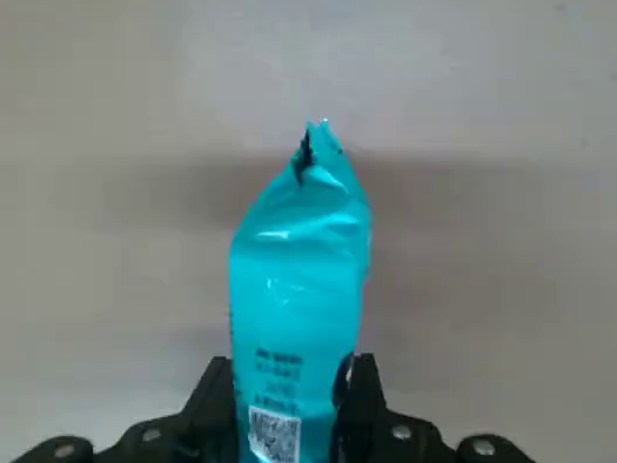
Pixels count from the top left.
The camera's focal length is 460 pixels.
As for the potato chips at x=294, y=300 and pixel x=511, y=214, the farther away is pixel x=511, y=214.
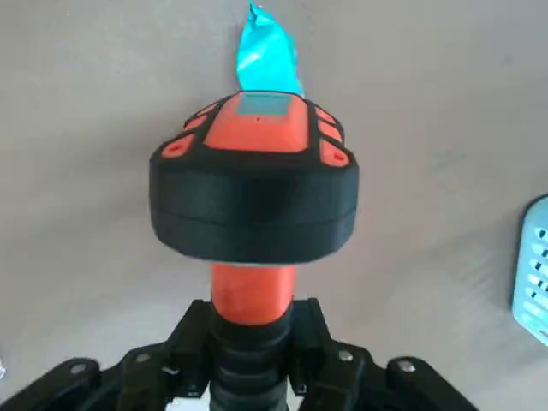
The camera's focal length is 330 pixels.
As for the potato chips at x=268, y=56 and pixel x=533, y=227, the farther away is pixel x=533, y=227.
